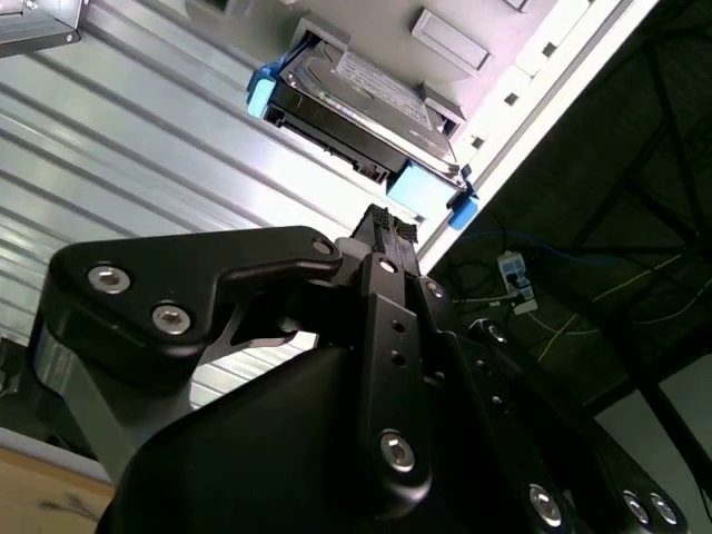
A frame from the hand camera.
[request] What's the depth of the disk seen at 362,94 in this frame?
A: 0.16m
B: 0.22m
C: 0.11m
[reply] B
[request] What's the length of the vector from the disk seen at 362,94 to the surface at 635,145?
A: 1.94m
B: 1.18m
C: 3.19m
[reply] B
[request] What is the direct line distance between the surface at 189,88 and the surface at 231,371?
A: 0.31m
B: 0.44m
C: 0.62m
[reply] A
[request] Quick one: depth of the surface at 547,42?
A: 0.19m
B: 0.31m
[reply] B
